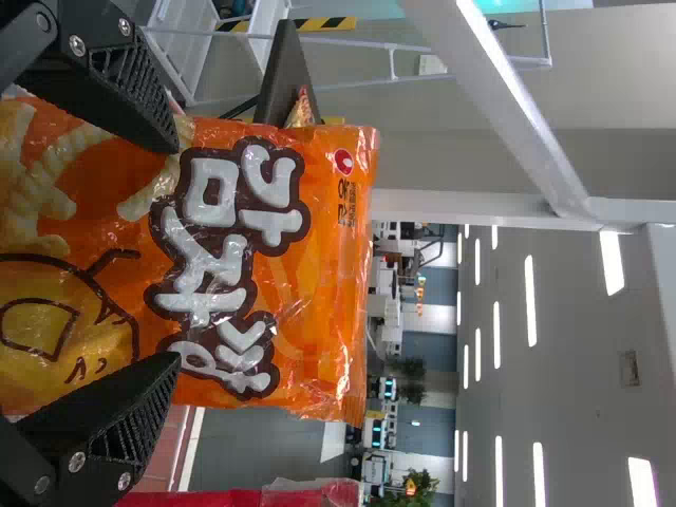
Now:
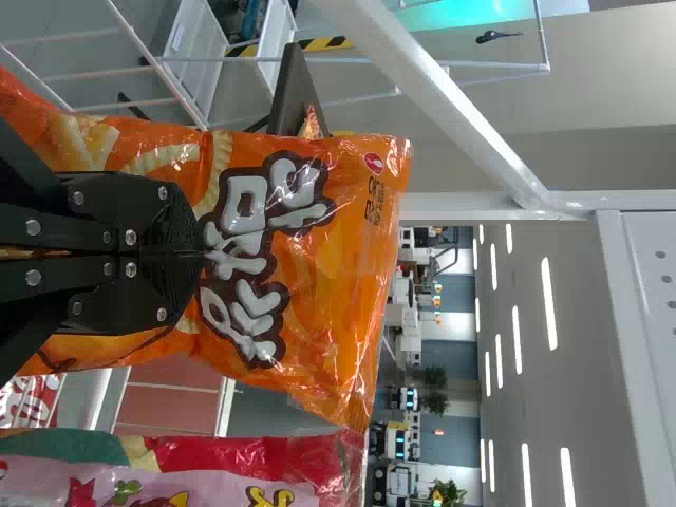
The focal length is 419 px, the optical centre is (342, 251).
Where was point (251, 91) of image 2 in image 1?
[242, 69]
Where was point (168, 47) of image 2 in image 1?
[153, 16]
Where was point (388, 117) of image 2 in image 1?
[382, 105]
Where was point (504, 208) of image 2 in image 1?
[534, 215]
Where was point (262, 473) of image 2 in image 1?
out of view
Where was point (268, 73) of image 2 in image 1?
[260, 51]
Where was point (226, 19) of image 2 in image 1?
out of view
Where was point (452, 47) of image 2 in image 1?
hidden
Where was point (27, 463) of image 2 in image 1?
out of view
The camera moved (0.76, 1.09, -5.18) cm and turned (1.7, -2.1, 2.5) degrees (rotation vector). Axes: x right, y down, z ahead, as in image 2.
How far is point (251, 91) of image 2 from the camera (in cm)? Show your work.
Match in image 1: (242, 69)
Lens distortion: small
Without the rotation = (242, 69) rotated by (-1.7, 2.1, -2.5) degrees = (252, 89)
Disparity in y = 89 - 91 = -2 px, too small to triangulate
Estimated depth: about 213.9 cm
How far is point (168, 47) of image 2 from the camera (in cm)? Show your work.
Match in image 1: (153, 16)
Lens distortion: small
Without the rotation = (153, 16) rotated by (-1.7, 2.1, -2.5) degrees = (165, 43)
Disparity in y = 43 - 47 = -4 px, too small to triangulate
Estimated depth: about 177.0 cm
